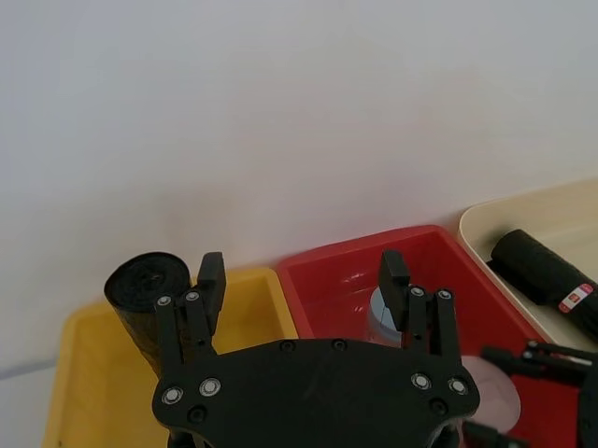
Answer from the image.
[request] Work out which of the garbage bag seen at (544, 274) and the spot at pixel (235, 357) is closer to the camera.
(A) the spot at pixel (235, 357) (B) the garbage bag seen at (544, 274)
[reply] (A) the spot at pixel (235, 357)
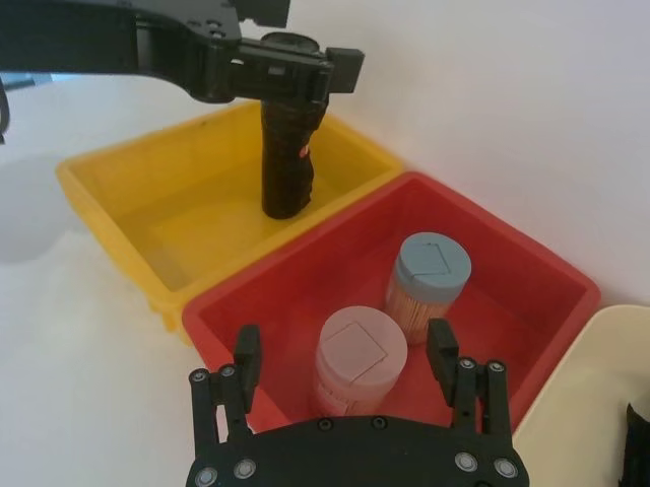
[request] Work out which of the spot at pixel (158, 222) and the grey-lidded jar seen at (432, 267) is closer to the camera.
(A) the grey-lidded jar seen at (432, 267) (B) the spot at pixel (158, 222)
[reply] (A) the grey-lidded jar seen at (432, 267)
